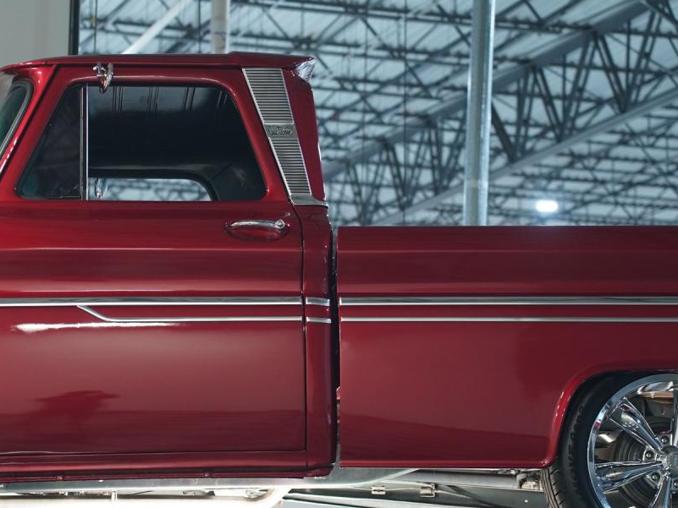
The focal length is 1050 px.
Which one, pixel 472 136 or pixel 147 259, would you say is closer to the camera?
pixel 147 259

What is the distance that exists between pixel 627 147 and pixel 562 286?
29343 millimetres

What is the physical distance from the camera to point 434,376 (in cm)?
370

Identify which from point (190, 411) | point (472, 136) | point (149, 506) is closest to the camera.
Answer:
point (190, 411)

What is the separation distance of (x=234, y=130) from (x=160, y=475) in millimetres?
1426

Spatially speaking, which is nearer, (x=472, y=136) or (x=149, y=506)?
(x=149, y=506)

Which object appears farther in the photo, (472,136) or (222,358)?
(472,136)

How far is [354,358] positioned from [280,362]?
0.84ft

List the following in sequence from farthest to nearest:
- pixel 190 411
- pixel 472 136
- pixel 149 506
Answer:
pixel 472 136, pixel 149 506, pixel 190 411

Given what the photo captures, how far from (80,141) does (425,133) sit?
87.0 ft

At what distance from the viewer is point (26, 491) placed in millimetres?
3687

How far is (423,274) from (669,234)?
3.06 ft

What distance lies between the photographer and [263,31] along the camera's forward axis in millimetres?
22443

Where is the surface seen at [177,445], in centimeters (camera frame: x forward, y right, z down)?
(363, -56, 67)

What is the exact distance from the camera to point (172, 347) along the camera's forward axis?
3.61 m

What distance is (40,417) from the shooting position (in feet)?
11.7

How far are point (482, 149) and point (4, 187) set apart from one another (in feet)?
27.7

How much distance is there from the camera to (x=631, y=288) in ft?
12.4

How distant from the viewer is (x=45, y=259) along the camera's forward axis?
142 inches

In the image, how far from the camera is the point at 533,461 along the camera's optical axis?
375cm

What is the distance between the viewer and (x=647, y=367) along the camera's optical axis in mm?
3754

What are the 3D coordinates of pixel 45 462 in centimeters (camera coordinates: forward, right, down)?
(358, -101, 72)

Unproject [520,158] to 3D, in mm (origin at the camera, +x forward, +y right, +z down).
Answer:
(25954, 4422, -2329)
